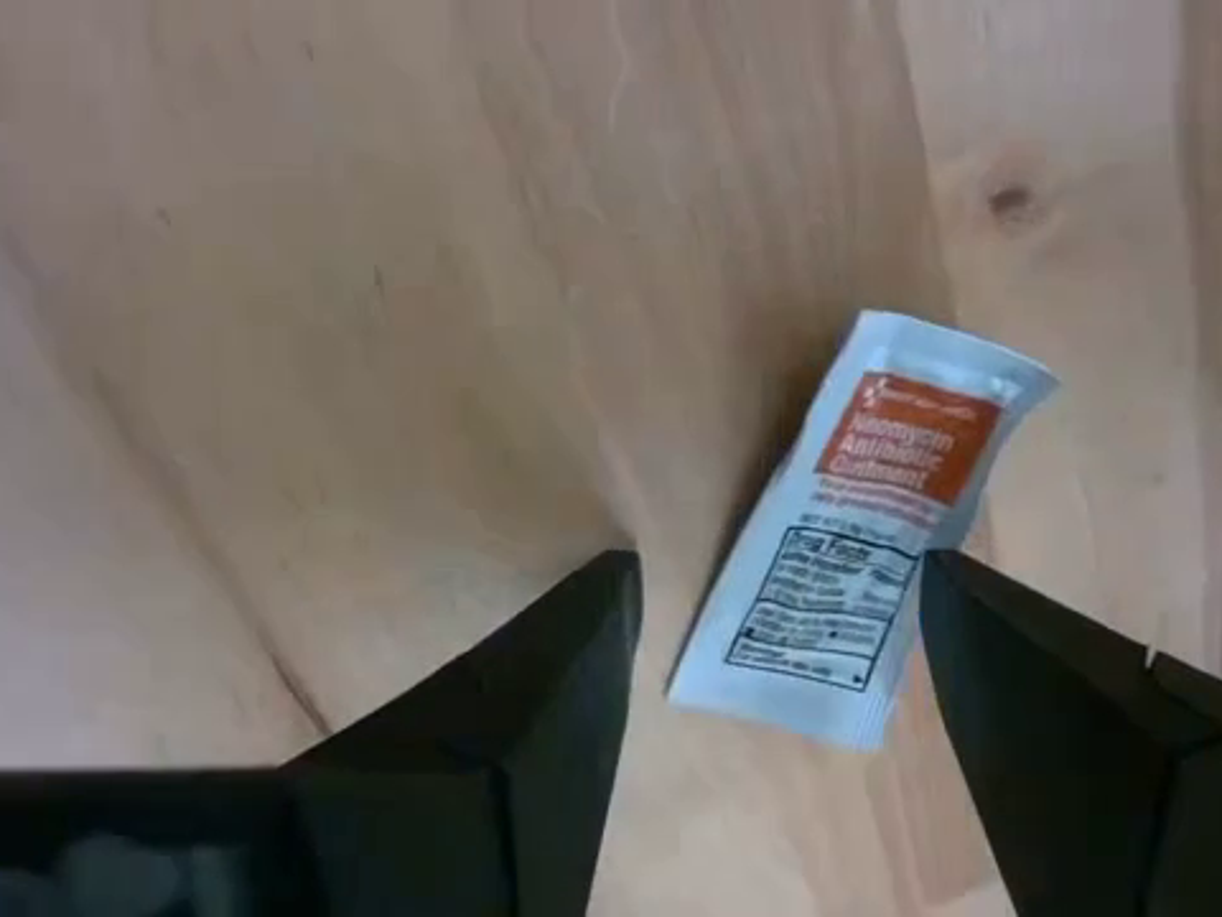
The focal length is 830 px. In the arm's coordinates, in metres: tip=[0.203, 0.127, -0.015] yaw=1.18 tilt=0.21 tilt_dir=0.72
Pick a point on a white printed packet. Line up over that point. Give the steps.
White printed packet: pixel (808, 622)
Going straight down, the gripper lands at: (795, 597)
Gap right in the image ≈ 0.002 m
Gap up in the image ≈ -0.005 m
Image right, in the arm's axes = (cos(yaw), sin(yaw)) = (cos(1.18), sin(1.18)) = (0.381, 0.925)
Image up, in the arm's axes = (-sin(yaw), cos(yaw)) = (-0.925, 0.381)
Move = gap right × image right + gap up × image up = 0.002 × (0.381, 0.925) + (-0.005) × (-0.925, 0.381) = (0.005, 0.000) m
Goal = tip + move = (0.203, 0.127) + (0.005, 0.000) = (0.208, 0.127) m
Distance to move = √(0.005² + 0.000²) = 0.005 m
Lined up before moving (within 0.02 m)? 0.005 < 0.02, so yes
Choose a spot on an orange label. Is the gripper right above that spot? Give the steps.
Orange label: pixel (915, 429)
Going straight down, the gripper lands at: (795, 597)
Gap right in the image ≈ 0.015 m
Gap up in the image ≈ 0.022 m
Image right, in the arm's axes = (cos(yaw), sin(yaw)) = (cos(1.18), sin(1.18)) = (0.381, 0.925)
Image up, in the arm's axes = (-sin(yaw), cos(yaw)) = (-0.925, 0.381)
Move = gap right × image right + gap up × image up = 0.015 × (0.381, 0.925) + 0.022 × (-0.925, 0.381) = (-0.015, 0.022) m
Goal = tip + move = (0.203, 0.127) + (-0.015, 0.022) = (0.188, 0.149) m
Distance to move = √((-0.015)² + 0.022²) = 0.027 m
Lined up (within 0.02 m)? 0.027 ≥ 0.02, so no
